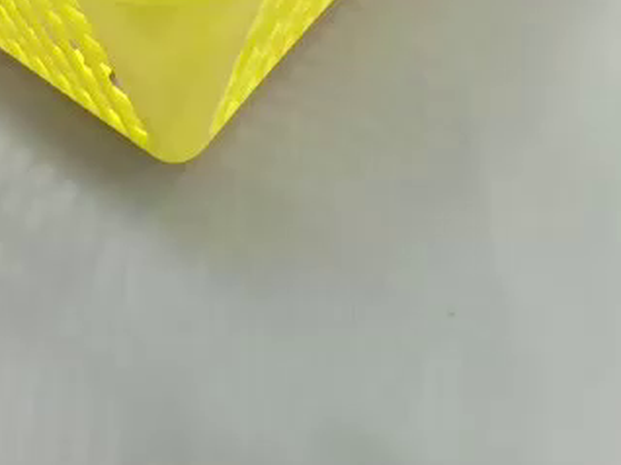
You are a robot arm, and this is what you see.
<question>Report the depth value at the spot at pixel <354, 161>.</question>
<answer>Approximately 27.9 centimeters.</answer>
<question>Depth to the spot at pixel <12, 413>, please.</question>
<answer>Approximately 23.5 centimeters.</answer>
<question>Report the depth value at the spot at pixel <194, 270>.</question>
<answer>Approximately 25.8 centimeters.</answer>
<question>For the log: distance between the spot at pixel <12, 413> and the spot at pixel <354, 161>?</question>
<answer>Approximately 16.1 centimeters.</answer>
<question>Need depth of the spot at pixel <563, 229> from the camera.</question>
<answer>Approximately 28.5 centimeters.</answer>
<question>What's the straight distance from the spot at pixel <506, 295> over to the spot at pixel <194, 270>?</question>
<answer>Approximately 12.2 centimeters.</answer>
